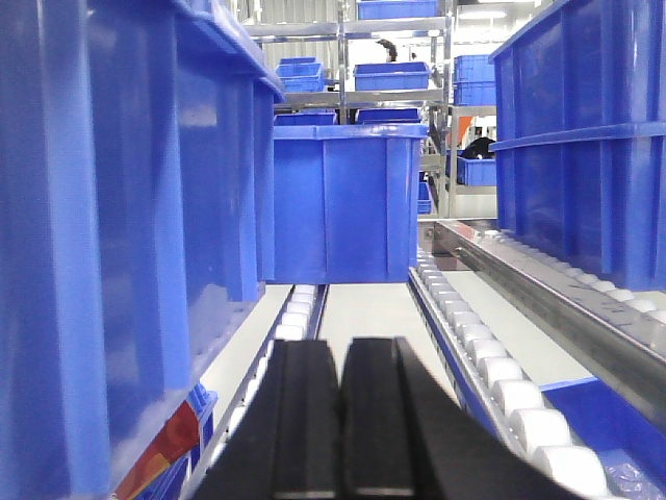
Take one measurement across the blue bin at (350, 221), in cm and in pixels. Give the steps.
Physical size ~ 17.0 cm
Opposite edges: (350, 127), (351, 282)
Size in the image = sqrt((351 - 350)**2 + (282 - 127)**2) = 155 px
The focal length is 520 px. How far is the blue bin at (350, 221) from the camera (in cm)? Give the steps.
Depth = focal length * physical size / size in the image = 520 * 17.0 / 155 = 57.0 cm
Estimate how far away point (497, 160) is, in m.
0.913
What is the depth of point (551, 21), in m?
0.677
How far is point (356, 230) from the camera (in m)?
0.559
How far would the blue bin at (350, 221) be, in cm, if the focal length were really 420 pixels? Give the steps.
Depth = focal length * physical size / size in the image = 420 * 17.0 / 155 = 46.1 cm
